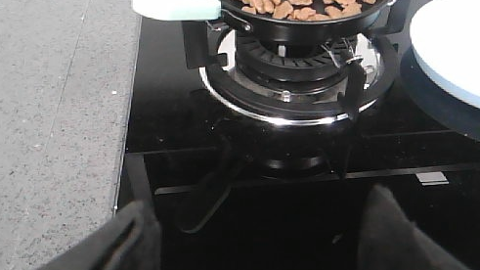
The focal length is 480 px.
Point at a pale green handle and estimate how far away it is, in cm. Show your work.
Position in the image: (158, 4)
Edges: (132, 3), (220, 7)
Size in pixels = √((220 − 132)² + (7 − 3)²) = 88 px
Real size ≈ 5.9 cm
Depth = focal length × real size ÷ size in pixels = 480 × 5.9 ÷ 88 = 32.2 cm
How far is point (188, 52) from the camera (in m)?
0.407
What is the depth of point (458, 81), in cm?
40.7
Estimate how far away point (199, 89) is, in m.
0.428
